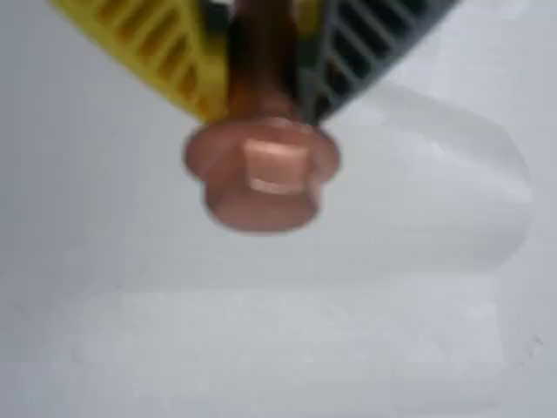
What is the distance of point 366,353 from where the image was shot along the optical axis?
0.765 ft

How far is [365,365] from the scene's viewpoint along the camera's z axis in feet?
0.76

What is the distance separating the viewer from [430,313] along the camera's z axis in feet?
0.76

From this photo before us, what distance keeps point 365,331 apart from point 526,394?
0.09m

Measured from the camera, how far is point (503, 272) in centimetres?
23.1

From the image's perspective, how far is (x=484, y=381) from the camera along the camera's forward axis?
0.22 meters

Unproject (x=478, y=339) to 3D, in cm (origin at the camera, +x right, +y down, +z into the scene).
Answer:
(11.7, 7.6, 22.3)

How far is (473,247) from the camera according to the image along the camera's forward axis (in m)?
0.24

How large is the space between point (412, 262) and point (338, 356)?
7.2 cm

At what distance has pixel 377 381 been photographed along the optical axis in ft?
0.75

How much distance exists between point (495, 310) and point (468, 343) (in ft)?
0.08

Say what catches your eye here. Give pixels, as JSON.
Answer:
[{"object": "copper bolt", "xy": [261, 173]}]

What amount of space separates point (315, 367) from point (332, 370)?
1.0 cm

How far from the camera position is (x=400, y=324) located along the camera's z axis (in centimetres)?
23.4

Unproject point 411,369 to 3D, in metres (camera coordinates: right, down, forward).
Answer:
(0.081, 0.094, 0.226)
